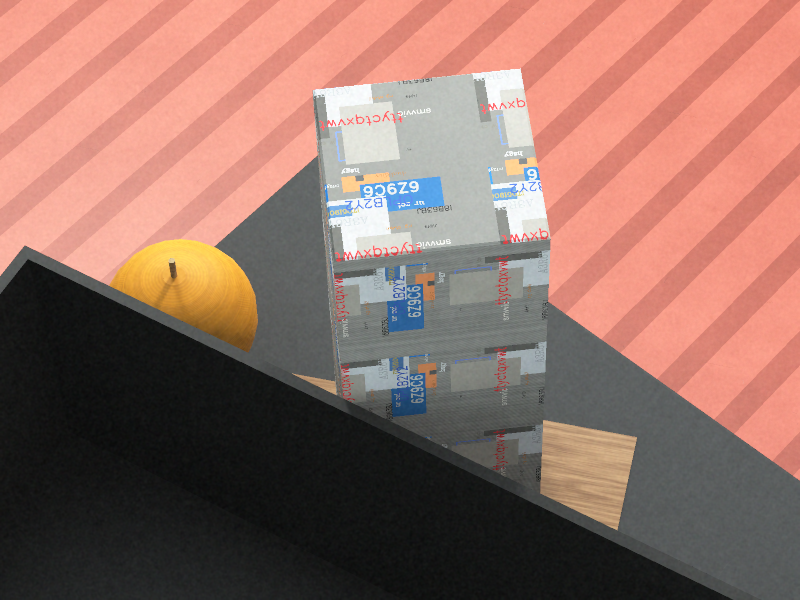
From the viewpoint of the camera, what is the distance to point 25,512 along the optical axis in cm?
102.7

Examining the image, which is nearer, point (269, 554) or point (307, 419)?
point (307, 419)

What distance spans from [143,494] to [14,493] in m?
0.049

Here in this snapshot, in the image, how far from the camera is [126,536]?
102.0 centimetres

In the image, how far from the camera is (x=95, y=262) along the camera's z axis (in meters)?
2.029

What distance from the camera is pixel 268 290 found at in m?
1.087

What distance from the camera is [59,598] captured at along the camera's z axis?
100.6 centimetres

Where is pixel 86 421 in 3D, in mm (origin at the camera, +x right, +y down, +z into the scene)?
(-120, 47, 1031)

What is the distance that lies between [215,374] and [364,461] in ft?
0.200

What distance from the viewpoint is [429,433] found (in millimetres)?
941

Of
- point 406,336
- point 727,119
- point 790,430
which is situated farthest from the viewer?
point 727,119

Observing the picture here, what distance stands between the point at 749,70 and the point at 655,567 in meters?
1.283

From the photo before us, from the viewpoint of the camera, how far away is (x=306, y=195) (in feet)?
3.652

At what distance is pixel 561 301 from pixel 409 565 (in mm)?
1034

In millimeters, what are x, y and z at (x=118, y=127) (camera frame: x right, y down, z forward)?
(-220, -135, 2102)

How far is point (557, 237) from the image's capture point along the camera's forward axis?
2033 millimetres

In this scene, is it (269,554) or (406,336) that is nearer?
(406,336)
